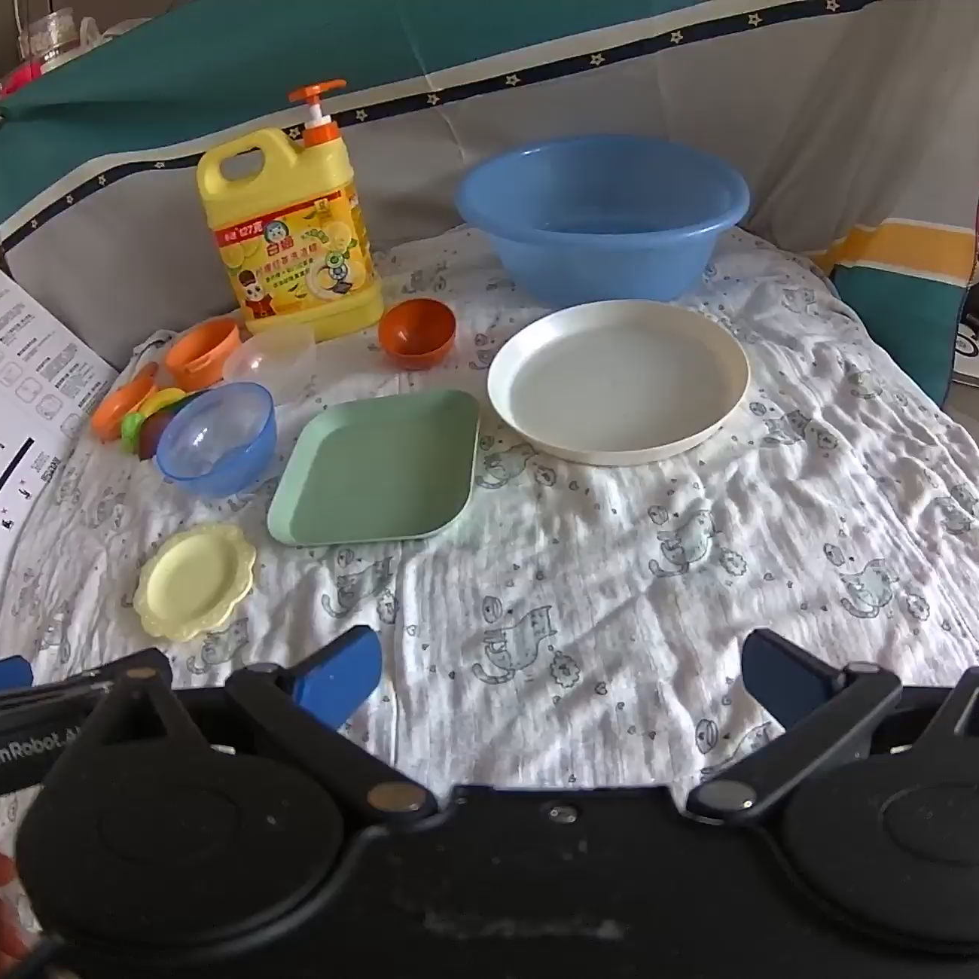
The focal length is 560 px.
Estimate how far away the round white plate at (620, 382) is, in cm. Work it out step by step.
Actual size ≈ 18.6 cm
Edge pixels: (488, 382), (746, 382)
Size in pixels = 746 - 488 = 258 px
Depth = focal length · actual size / size in pixels = 560 · 18.6 / 258 = 40.4 cm
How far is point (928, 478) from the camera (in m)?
0.309
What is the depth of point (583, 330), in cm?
46.0
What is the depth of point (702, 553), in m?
0.295
